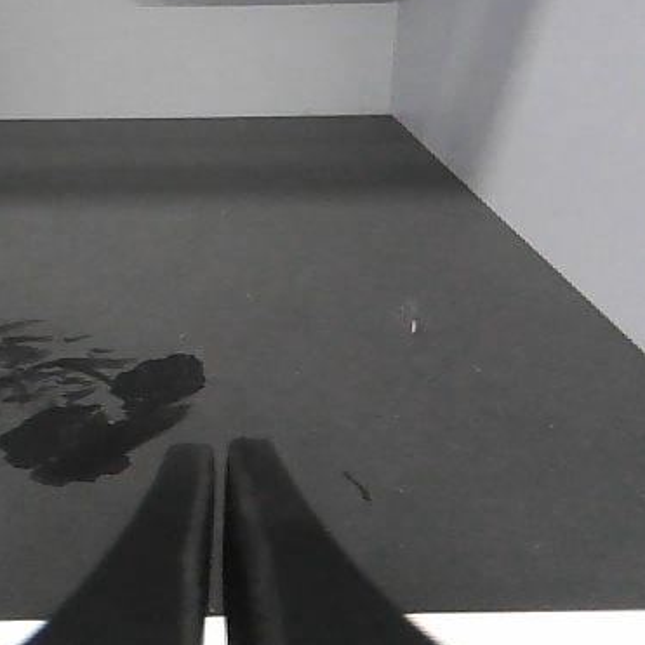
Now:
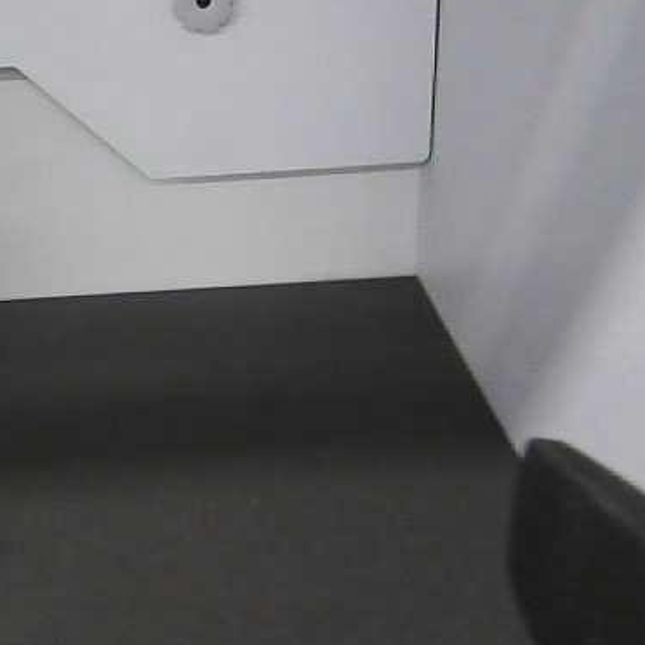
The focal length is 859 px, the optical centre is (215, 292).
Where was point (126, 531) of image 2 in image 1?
[97, 223]
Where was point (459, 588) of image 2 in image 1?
[411, 252]
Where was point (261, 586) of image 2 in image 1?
[223, 249]
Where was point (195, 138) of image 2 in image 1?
out of view
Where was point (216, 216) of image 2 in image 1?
[201, 38]
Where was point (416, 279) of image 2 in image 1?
[392, 116]
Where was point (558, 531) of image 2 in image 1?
on the gripper
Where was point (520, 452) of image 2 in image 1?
[478, 190]
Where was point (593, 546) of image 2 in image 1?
on the gripper
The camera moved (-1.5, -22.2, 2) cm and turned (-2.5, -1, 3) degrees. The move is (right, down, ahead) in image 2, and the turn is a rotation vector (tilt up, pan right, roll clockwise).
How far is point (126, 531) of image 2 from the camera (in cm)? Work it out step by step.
Same point in image 1: (97, 223)
Lens distortion: small
With the camera's turn undone = (97, 223) rotated by (2.5, 1, -3) degrees = (107, 191)
Shift in y = 191 - 531 = -340 px
Pixels from centre = 191 - 292 = -101 px
Depth = (focal length * move down - pixels from centre * move ahead) / shift = (859 * (-22.2) - (-101) * 2) / (-340) = (-19069.8 - (-202)) / (-340) = -18867.8 / (-340) = 55.5 cm
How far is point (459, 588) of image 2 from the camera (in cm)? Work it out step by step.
Same point in image 1: (411, 252)
Lens distortion: small
With the camera's turn undone = (411, 252) rotated by (2.5, 1, -3) degrees = (424, 203)
Shift in y = 203 - 588 = -385 px
Pixels from centre = 203 - 292 = -89 px
Depth = (focal length * move down - pixels from centre * move ahead) / shift = (859 * (-22.2) - (-89) * 2) / (-385) = (-19069.8 - (-178)) / (-385) = -18891.8 / (-385) = 49.1 cm
